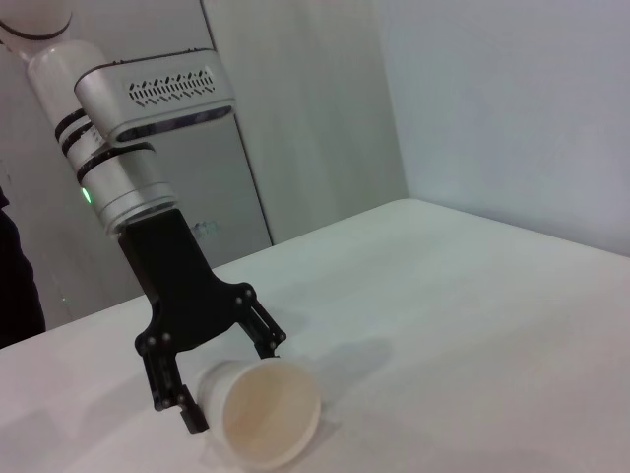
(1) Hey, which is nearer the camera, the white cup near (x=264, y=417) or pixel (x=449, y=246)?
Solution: the white cup near (x=264, y=417)
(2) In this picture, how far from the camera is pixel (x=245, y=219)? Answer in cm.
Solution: about 189.7 cm
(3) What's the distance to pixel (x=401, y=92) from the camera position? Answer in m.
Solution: about 0.838 m
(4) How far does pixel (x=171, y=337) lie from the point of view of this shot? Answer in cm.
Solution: about 39.7 cm
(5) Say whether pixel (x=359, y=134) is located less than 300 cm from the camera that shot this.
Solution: yes
